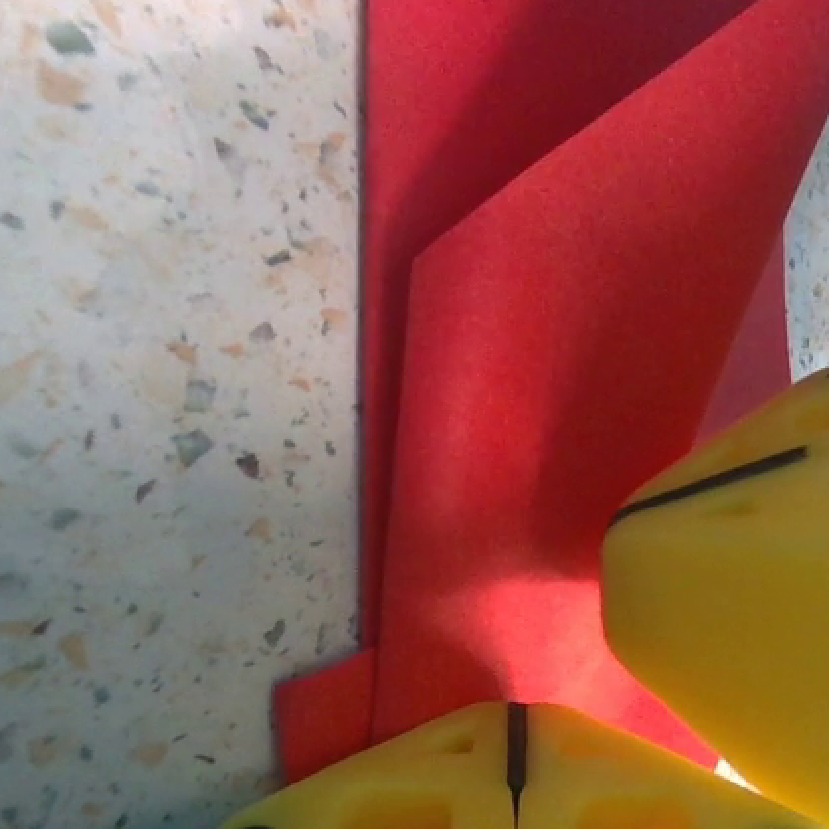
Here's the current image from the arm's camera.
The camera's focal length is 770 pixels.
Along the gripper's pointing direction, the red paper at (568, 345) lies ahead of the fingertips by 21 millimetres.
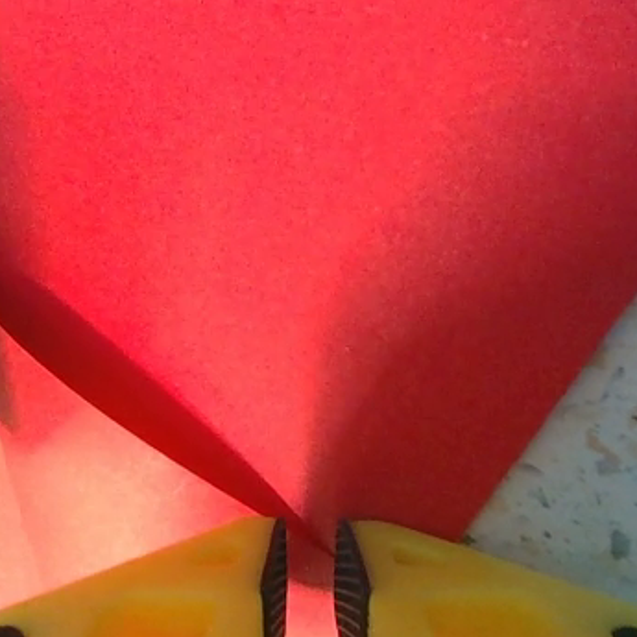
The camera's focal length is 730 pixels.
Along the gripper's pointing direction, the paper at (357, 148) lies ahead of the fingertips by 11 millimetres.
